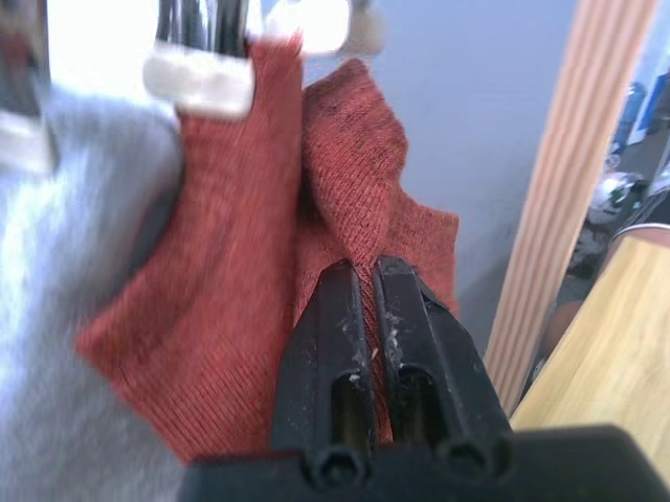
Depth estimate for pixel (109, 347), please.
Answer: 2.8 in
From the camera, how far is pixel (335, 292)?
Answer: 3.3 in
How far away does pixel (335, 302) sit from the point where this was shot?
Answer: 3.1 in
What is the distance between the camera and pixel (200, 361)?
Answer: 3.1 in
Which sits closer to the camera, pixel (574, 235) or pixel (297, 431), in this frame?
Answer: pixel (297, 431)
